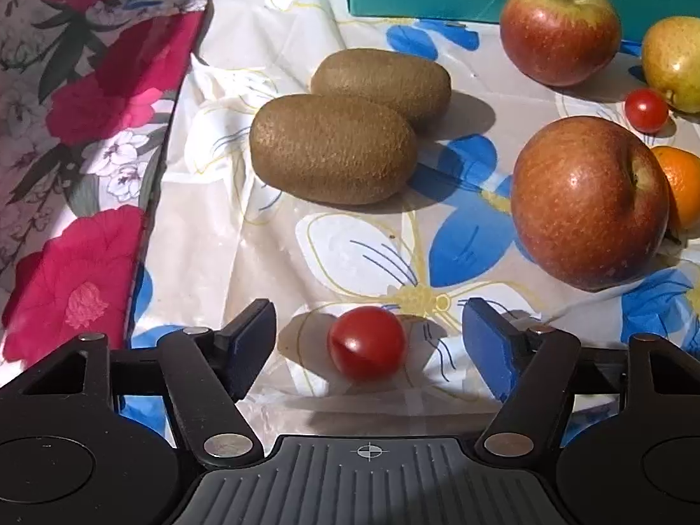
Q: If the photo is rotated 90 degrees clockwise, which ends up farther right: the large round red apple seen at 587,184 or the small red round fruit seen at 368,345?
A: The large round red apple
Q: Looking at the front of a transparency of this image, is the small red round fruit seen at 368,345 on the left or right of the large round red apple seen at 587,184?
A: Left
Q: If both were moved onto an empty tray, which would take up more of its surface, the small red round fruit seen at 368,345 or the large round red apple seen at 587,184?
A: The large round red apple
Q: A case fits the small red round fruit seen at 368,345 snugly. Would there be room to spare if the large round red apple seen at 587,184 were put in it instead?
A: No
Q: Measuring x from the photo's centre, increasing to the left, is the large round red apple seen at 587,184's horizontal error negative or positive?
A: Negative
